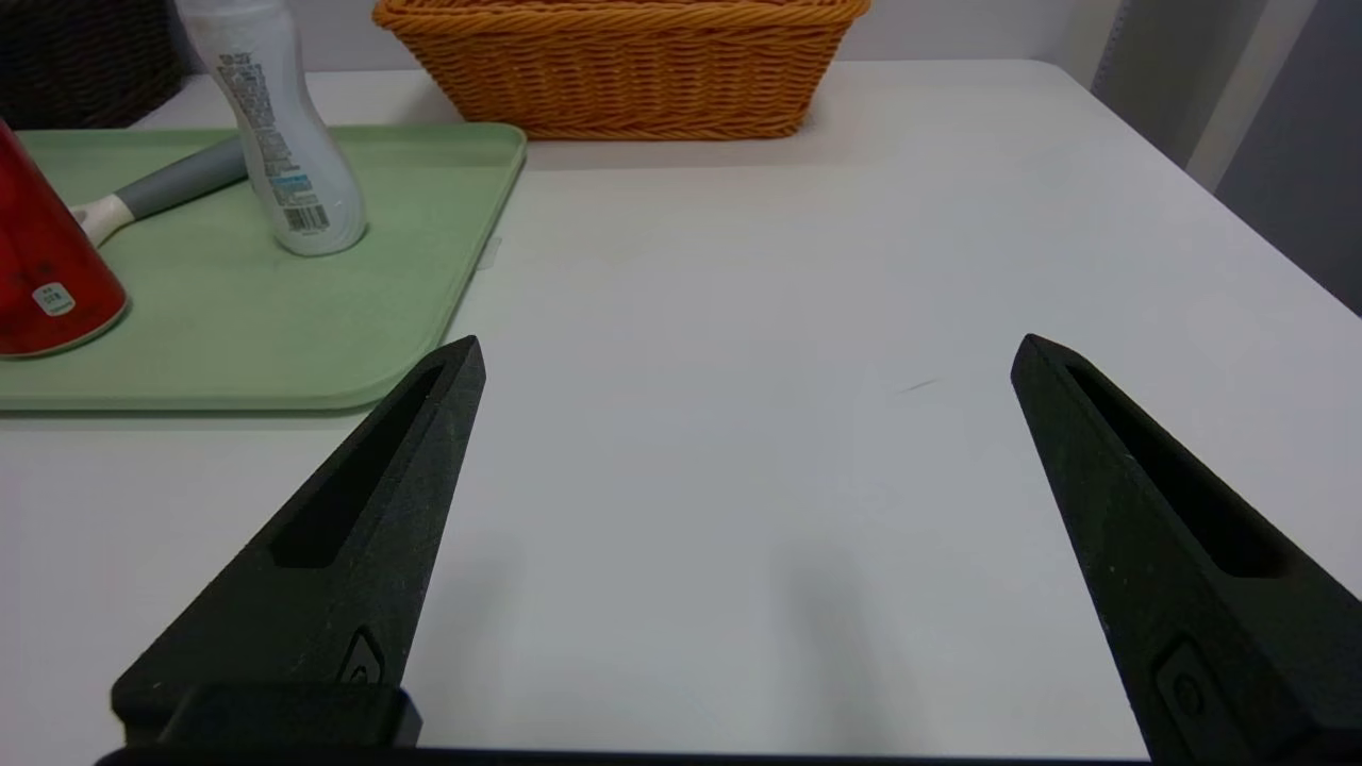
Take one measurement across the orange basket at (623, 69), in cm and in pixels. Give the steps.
Actual span ≈ 24.4 cm
Edge pixels: (426, 70), (826, 70)
Apparent span = 826 - 426 = 400 px
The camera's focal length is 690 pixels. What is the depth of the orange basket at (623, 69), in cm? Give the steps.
Depth = focal length × actual span / apparent span = 690 × 24.4 / 400 = 42.1 cm
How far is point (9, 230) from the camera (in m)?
0.267
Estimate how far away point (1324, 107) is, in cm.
52.8
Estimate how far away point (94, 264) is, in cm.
30.0
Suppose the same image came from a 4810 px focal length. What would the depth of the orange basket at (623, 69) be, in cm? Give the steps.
Depth = focal length × actual span / apparent span = 4810 × 24.4 / 400 = 293.4 cm
